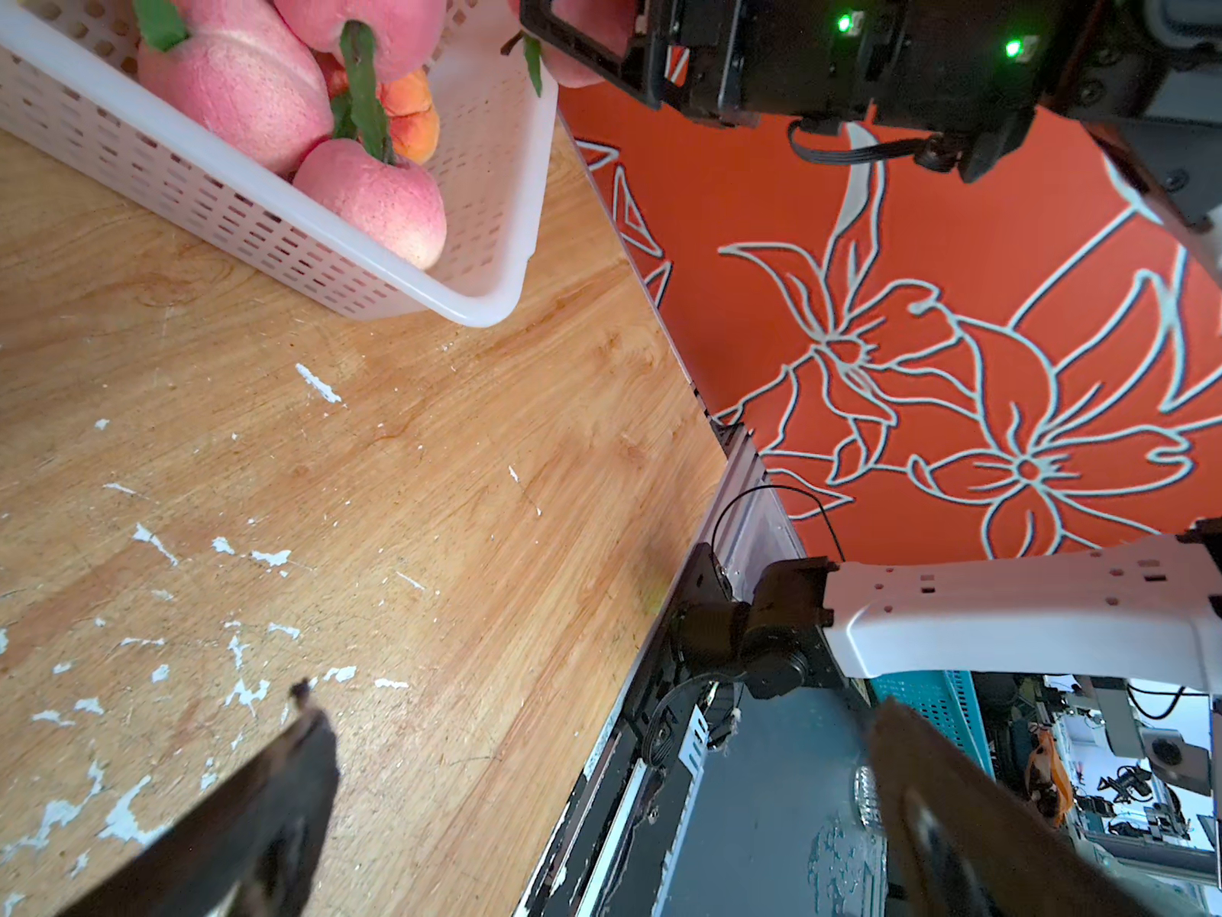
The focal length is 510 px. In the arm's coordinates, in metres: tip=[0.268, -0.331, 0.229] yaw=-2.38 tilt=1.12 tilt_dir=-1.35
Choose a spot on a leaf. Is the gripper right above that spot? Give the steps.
Leaf: pixel (159, 33)
Where the gripper would land: (240, 707)
Offset right in the image ≈ -0.103 m
Offset up in the image ≈ 0.227 m
Image right, in the arm's axes = (cos(yaw), sin(yaw)) = (cos(-2.38), sin(-2.38)) = (-0.724, -0.690)
Image up, in the arm's axes = (-sin(yaw), cos(yaw)) = (0.690, -0.724)
Move = offset right · image right + offset up · image up = -0.103 · (-0.724, -0.690) + 0.227 · (0.690, -0.724) = (0.231, -0.093) m
New position = tip + move = (0.268, -0.331) + (0.231, -0.093) = (0.499, -0.424) m
Distance to move = √(0.231² + (-0.093)²) = 0.249 m
Lined up (within 0.02 m)? 0.249 ≥ 0.02, so no
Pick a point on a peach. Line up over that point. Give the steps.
Peach: pixel (383, 199)
Where the gripper would land: (240, 707)
Offset right in the image ≈ -0.014 m (as if seen from straight overhead; perspective puts the point's pixel right of the landing spot)
Offset up in the image ≈ 0.205 m
Image right, in the arm's axes = (cos(yaw), sin(yaw)) = (cos(-2.38), sin(-2.38)) = (-0.724, -0.690)
Image up, in the arm's axes = (-sin(yaw), cos(yaw)) = (0.690, -0.724)
Move = offset right · image right + offset up · image up = -0.014 · (-0.724, -0.690) + 0.205 · (0.690, -0.724) = (0.152, -0.139) m
New position = tip + move = (0.268, -0.331) + (0.152, -0.139) = (0.420, -0.470) m
Distance to move = √(0.152² + (-0.139)²) = 0.206 m
Lined up to begin with (within 0.02 m)? 0.206 ≥ 0.02, so no
